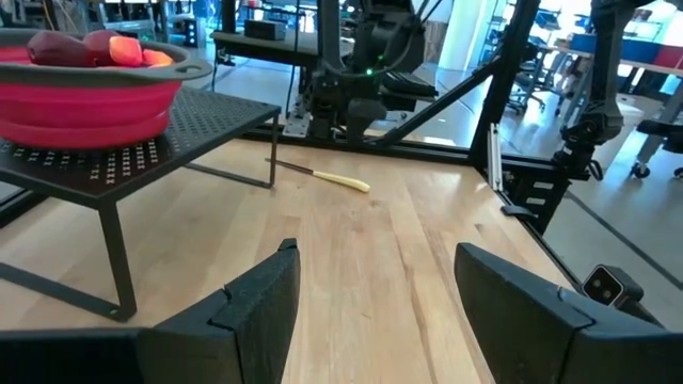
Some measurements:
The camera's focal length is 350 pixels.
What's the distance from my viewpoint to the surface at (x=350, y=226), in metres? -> 0.509 m
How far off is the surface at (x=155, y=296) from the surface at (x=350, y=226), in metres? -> 0.264 m
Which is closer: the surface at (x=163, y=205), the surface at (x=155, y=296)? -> the surface at (x=155, y=296)
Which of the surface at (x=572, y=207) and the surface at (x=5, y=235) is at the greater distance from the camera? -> the surface at (x=572, y=207)
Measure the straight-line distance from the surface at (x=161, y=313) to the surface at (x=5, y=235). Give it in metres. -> 0.231 m
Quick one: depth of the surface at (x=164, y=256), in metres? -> 0.400 m
